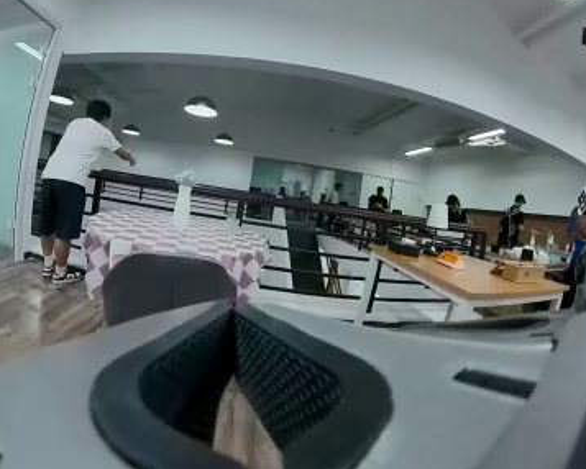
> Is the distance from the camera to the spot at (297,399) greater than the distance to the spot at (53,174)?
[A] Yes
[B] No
B
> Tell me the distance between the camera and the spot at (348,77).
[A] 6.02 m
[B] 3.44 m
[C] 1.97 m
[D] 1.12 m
C
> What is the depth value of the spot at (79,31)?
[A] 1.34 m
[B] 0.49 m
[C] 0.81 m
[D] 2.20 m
A
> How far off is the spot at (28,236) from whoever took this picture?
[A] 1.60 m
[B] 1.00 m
A
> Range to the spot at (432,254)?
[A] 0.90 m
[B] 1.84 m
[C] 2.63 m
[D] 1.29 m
B
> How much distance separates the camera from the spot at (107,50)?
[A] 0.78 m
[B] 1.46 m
B
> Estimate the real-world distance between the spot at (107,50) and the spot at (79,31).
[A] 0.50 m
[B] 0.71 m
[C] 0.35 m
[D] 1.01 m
A
